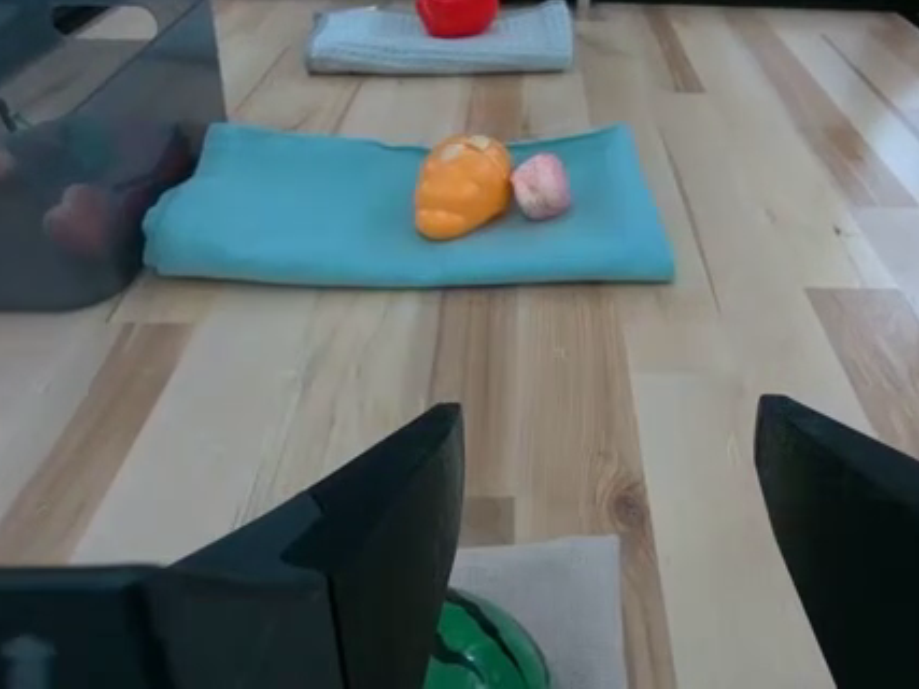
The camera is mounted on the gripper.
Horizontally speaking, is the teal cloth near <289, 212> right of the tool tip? no
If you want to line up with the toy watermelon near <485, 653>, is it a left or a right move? left
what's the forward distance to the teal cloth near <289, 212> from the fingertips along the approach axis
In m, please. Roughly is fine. 0.23
